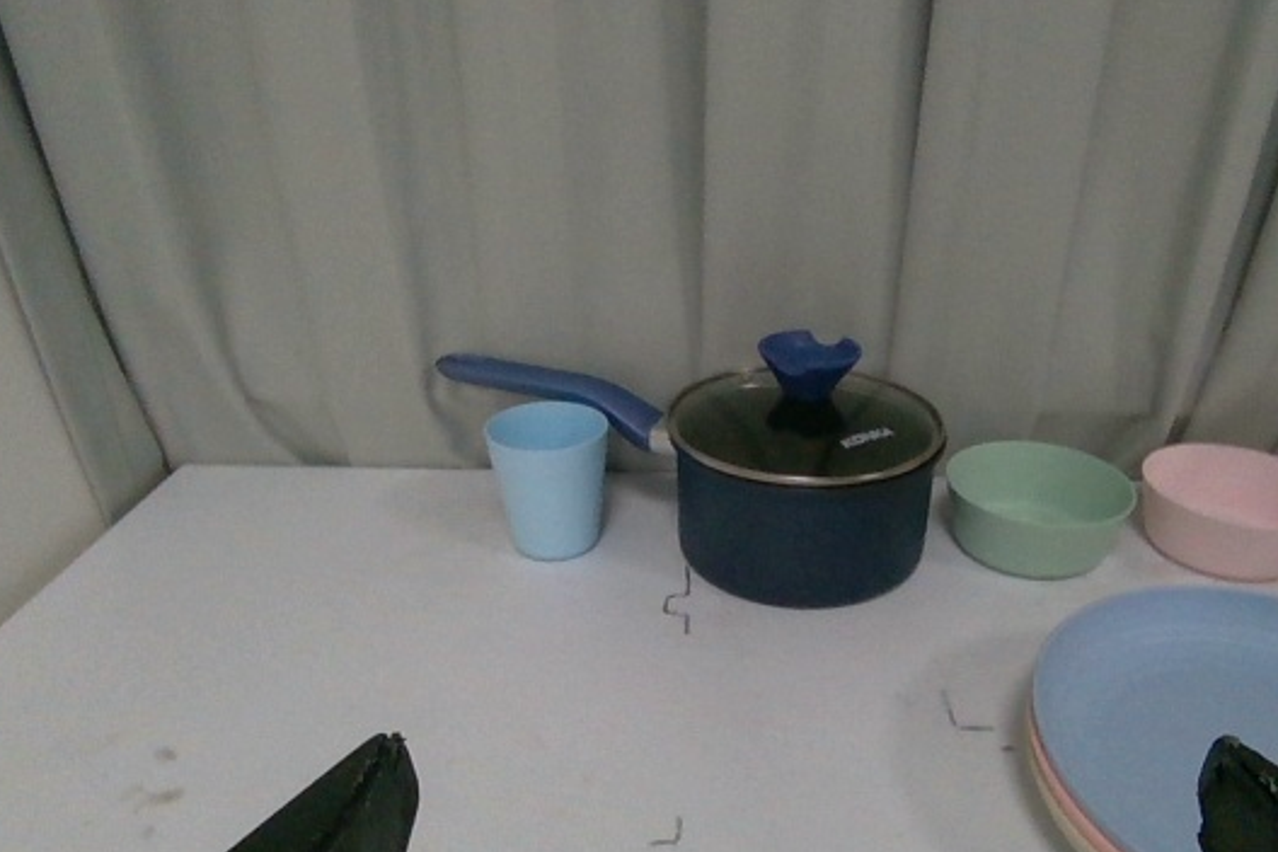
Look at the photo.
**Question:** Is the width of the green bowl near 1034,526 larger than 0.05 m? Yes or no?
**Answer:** yes

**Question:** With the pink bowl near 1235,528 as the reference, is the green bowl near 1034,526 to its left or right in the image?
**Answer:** left

